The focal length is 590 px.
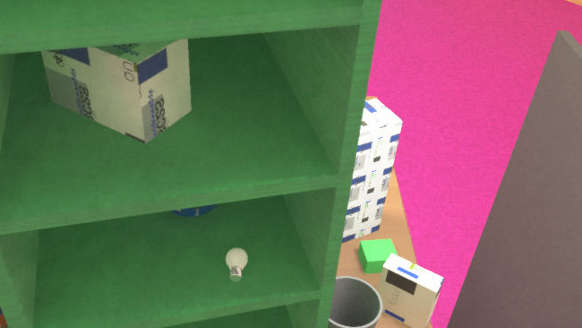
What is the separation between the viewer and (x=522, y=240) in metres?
1.271

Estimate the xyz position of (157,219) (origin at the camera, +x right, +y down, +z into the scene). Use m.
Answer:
(-0.154, 0.063, 0.670)

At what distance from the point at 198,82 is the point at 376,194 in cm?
35.4

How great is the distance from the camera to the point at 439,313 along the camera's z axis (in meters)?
1.946

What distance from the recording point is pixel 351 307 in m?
0.746

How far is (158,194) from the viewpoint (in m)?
0.477

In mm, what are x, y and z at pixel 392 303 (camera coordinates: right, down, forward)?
(133, 182, 778)

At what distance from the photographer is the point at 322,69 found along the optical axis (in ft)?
1.685

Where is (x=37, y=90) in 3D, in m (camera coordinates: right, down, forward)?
(-0.258, -0.074, 0.584)

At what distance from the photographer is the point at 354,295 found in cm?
73.4

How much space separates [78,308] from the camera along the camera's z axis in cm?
56.7

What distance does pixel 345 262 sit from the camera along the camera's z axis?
0.864 m

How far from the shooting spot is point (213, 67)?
641 millimetres

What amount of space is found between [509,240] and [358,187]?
0.652 m
